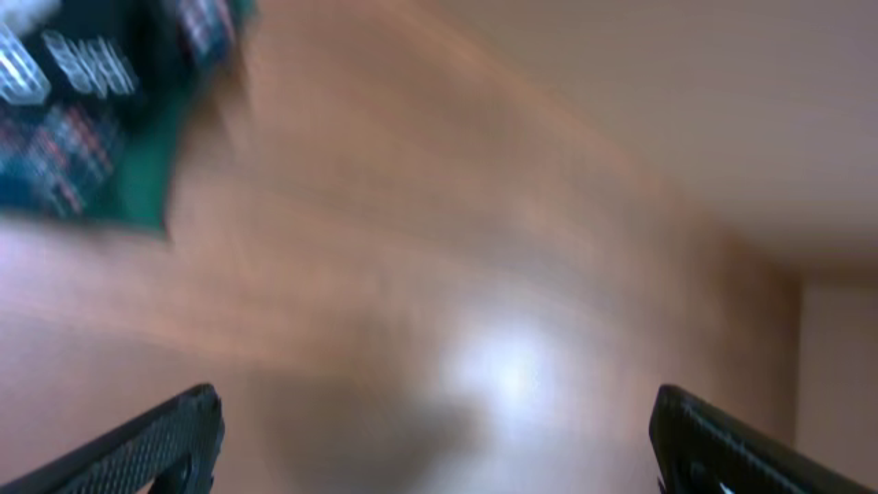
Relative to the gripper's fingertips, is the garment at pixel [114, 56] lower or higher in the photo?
higher

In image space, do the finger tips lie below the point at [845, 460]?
no

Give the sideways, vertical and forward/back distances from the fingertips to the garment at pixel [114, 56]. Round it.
7 in left, 2 in up, 7 in forward

